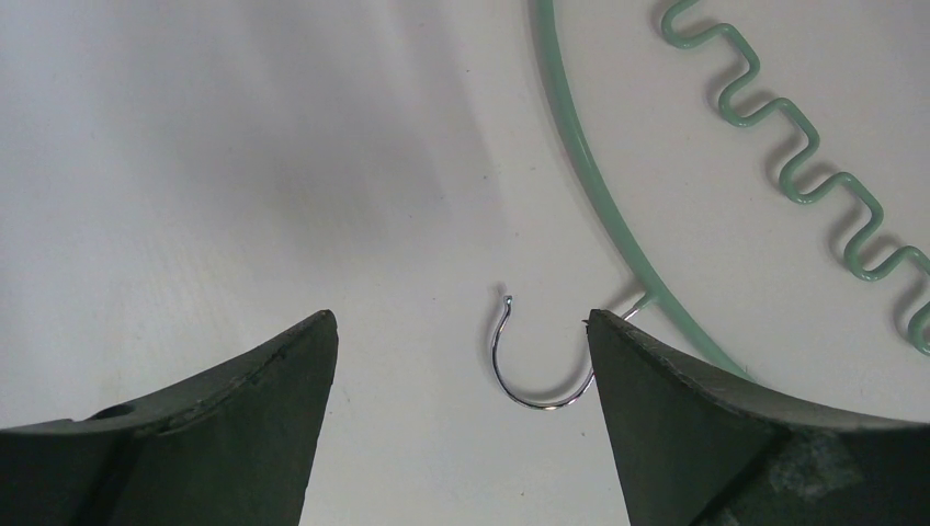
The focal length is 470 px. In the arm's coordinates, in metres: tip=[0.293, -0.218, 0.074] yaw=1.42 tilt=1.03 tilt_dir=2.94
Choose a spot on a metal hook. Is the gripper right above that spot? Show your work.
Metal hook: pixel (531, 404)
Where the gripper would land: (452, 325)
Gap right in the image ≈ 0.036 m
Gap up in the image ≈ -0.036 m
Image right, in the arm's axes = (cos(yaw), sin(yaw)) = (cos(1.42), sin(1.42)) = (0.150, 0.989)
Image up, in the arm's axes = (-sin(yaw), cos(yaw)) = (-0.989, 0.150)
Move = gap right × image right + gap up × image up = 0.036 × (0.150, 0.989) + (-0.036) × (-0.989, 0.150) = (0.041, 0.030) m
New position = tip + move = (0.293, -0.218) + (0.041, 0.030) = (0.334, -0.188) m
Distance to move = √(0.041² + 0.030²) = 0.051 m
Lined up (within 0.02 m)? 0.051 ≥ 0.02, so no
